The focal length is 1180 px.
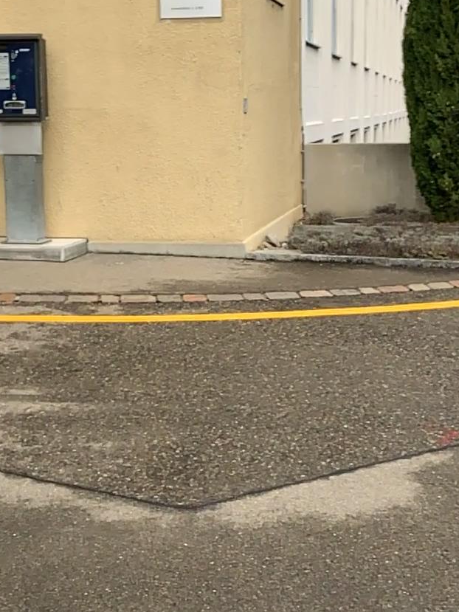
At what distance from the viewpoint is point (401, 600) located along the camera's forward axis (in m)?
3.49

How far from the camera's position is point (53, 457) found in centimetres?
485

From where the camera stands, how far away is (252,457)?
4935 mm

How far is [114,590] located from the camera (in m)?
3.54

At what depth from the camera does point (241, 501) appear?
4368 millimetres

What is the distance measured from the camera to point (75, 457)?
4.86m
